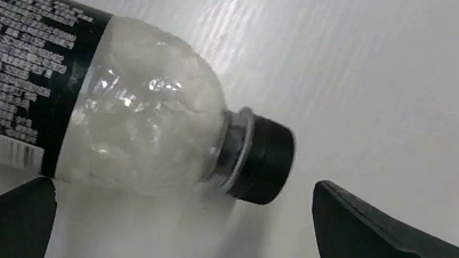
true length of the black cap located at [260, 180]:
3 cm
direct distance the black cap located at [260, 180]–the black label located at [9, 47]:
9 cm
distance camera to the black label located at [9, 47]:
12 cm
